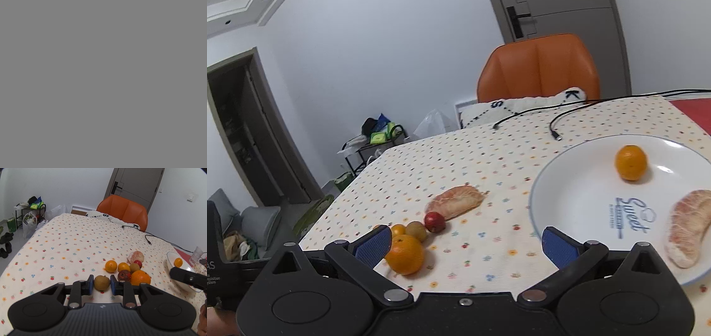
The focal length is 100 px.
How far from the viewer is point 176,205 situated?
3.017ft

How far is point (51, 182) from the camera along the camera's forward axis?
3.707 feet

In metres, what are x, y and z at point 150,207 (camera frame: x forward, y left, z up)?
(1.529, -0.904, 0.901)

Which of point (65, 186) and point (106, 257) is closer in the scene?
point (106, 257)

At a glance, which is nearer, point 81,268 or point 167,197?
point 81,268

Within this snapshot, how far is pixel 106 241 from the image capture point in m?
0.308

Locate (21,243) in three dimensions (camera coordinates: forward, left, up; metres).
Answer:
(1.152, 1.316, 0.179)

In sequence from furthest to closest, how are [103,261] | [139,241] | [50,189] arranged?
[50,189] → [139,241] → [103,261]

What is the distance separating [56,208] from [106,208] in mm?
904

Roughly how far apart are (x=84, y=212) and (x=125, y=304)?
162.7cm

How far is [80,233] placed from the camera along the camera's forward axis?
0.300 meters

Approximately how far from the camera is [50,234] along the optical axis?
24.9cm

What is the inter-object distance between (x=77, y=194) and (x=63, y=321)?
1722 mm

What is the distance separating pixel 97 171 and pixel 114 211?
998 mm

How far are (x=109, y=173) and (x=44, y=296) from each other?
174.8cm

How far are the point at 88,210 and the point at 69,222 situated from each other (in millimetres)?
1351

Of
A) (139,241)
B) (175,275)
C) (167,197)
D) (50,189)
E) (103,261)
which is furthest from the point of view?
(50,189)

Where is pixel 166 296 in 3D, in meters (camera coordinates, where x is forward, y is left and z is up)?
(0.060, -0.052, -0.034)

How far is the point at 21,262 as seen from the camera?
143 mm

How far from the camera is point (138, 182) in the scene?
4.081 feet

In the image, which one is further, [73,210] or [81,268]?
[73,210]

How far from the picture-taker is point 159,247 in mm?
435

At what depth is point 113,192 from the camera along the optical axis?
1373 millimetres
